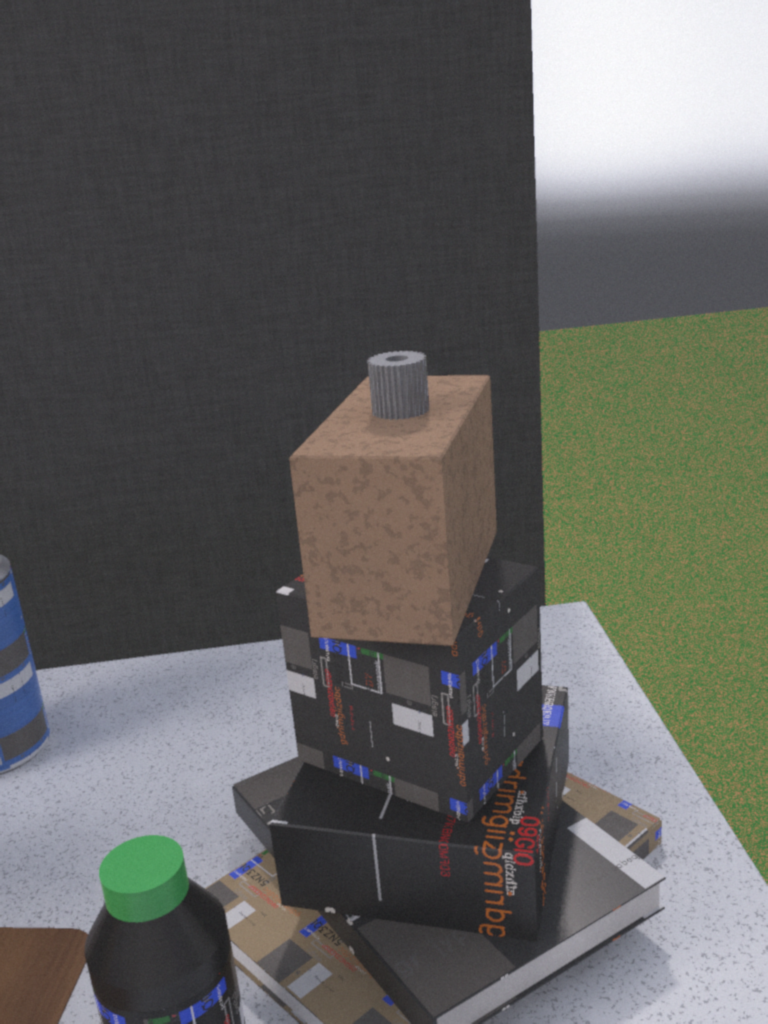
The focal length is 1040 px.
Based on this photo, what's the distance between the box located at <423, 697> and pixel <327, 660>? Round it. Tell me briefly. Around 5 centimetres, point to point.
Based on this photo, what's the distance between the bottle located at <160, 942> and pixel <23, 645>? Round it. Tell me briefly. Around 28 centimetres, point to point.
Based on this photo, what's the distance between the gear located at <398, 385> and pixel <379, 982>? Round it. Tell me briefly. Around 24 centimetres, point to point.
Based on this photo, what's the distance between pixel <235, 328> and pixel <660, 878>? Round it. Tell me briefly. Around 53 centimetres, point to point.
Based on this photo, what's the distance between pixel <753, 595> and pixel <559, 843>? Round it. Tell me briefly. Around 208 centimetres, point to point.
What's the distance to the gear located at <398, 385> from the camera position? Round it. Tell me briefly. Roughly 39 centimetres.
Can you tell how far the bottle located at <160, 942> is from the camera? Round it. Tell me briefly. I'd say 37 centimetres.
